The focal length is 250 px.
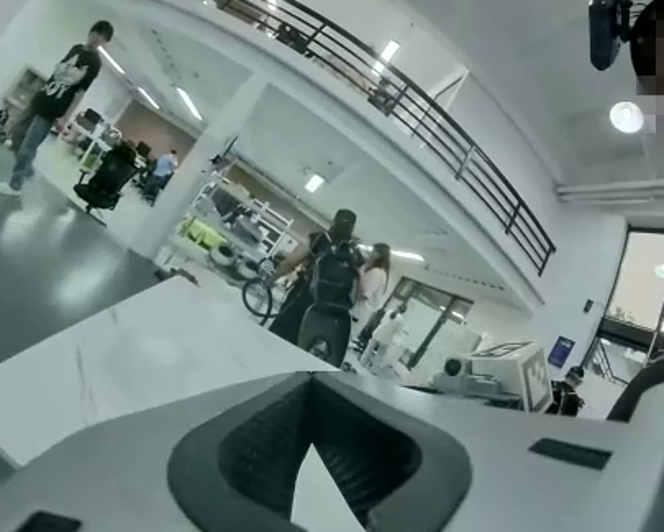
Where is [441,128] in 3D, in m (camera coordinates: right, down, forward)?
(1.529, -1.835, 2.993)

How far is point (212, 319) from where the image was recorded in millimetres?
612

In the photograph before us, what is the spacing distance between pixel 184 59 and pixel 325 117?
2.949 metres

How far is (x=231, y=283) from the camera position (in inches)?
99.20

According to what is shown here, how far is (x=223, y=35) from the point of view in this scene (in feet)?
6.497

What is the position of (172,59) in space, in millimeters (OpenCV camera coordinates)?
(-2707, -3607, 2990)

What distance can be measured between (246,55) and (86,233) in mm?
2521

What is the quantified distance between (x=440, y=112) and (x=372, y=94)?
959mm

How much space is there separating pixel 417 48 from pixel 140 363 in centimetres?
569.6

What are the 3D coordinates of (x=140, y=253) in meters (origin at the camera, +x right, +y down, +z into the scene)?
(-1.969, -0.107, 2.124)

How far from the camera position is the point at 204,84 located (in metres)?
3.401

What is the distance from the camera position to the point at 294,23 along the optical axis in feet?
7.967

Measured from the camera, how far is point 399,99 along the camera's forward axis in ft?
8.994

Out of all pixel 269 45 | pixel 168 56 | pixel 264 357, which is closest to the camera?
pixel 264 357

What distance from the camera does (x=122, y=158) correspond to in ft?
7.981

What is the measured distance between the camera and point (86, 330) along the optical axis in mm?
261

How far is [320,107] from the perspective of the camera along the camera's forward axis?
239.6 centimetres

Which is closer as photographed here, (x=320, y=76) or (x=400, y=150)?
(x=320, y=76)

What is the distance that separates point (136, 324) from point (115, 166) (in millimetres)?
3397

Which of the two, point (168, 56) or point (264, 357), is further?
point (168, 56)

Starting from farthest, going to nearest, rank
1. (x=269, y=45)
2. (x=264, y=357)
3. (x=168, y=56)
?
1. (x=168, y=56)
2. (x=269, y=45)
3. (x=264, y=357)

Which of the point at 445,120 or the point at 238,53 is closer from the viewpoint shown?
the point at 238,53

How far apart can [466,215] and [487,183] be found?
33.68 inches
